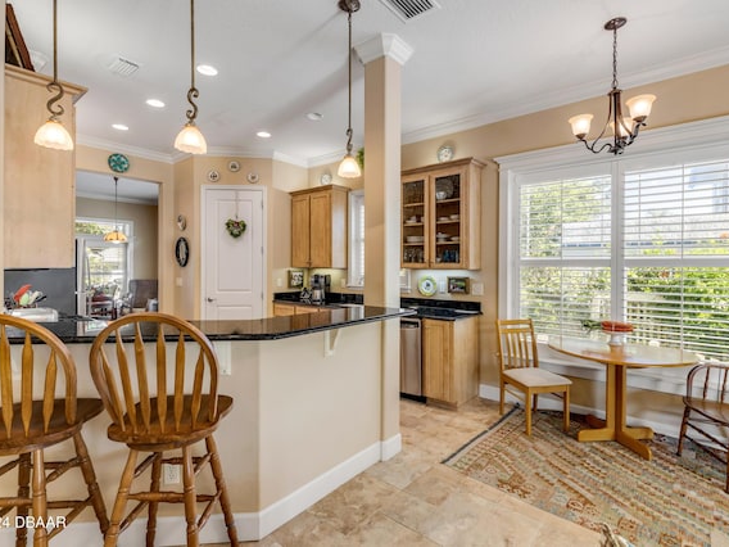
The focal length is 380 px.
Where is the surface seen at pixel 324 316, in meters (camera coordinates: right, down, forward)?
(-0.23, 0.25, 2.19)

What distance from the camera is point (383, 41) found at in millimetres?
2592

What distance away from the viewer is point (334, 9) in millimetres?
2340

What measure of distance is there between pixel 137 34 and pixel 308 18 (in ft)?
4.02

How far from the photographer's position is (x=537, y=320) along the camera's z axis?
3.62 meters

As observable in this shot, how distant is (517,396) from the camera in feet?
10.9

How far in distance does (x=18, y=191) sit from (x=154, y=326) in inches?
47.0

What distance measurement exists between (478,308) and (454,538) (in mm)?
2378

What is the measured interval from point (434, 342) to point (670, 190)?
7.54 feet

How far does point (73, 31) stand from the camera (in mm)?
2630

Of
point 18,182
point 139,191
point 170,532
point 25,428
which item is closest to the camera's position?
point 25,428

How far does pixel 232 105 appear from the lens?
3.76m

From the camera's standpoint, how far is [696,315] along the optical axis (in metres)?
2.86

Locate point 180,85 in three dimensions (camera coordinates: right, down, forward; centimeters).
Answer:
(-162, -166, 340)

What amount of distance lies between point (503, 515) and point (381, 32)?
3.04m

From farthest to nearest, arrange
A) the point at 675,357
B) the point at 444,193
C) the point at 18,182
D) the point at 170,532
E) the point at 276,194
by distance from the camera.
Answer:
1. the point at 276,194
2. the point at 444,193
3. the point at 675,357
4. the point at 18,182
5. the point at 170,532

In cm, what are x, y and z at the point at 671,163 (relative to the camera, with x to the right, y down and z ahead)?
(243, -87, 293)

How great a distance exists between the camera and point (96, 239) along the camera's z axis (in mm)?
7814

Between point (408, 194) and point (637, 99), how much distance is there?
231 centimetres

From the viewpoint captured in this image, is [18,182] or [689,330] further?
[689,330]

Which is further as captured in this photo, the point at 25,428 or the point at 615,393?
the point at 615,393

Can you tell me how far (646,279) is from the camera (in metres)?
3.07

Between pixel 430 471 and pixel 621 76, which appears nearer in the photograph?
pixel 430 471
